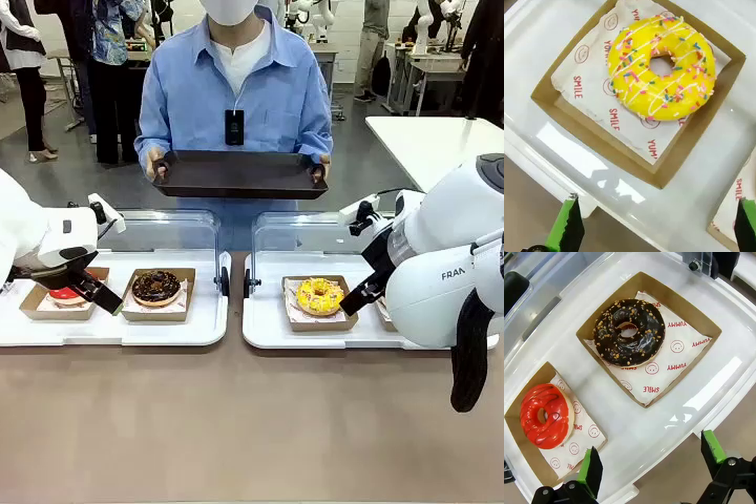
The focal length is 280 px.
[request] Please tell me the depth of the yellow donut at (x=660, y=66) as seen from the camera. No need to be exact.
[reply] 10 in
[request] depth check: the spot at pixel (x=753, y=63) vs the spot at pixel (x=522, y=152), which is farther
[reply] the spot at pixel (x=753, y=63)
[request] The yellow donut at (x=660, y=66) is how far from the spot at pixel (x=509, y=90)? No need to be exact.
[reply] 5 in
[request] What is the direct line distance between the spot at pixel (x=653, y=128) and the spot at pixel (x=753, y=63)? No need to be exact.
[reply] 5 in
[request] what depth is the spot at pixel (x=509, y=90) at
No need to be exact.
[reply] 10 in
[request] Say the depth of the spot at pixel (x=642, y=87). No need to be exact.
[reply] 9 in
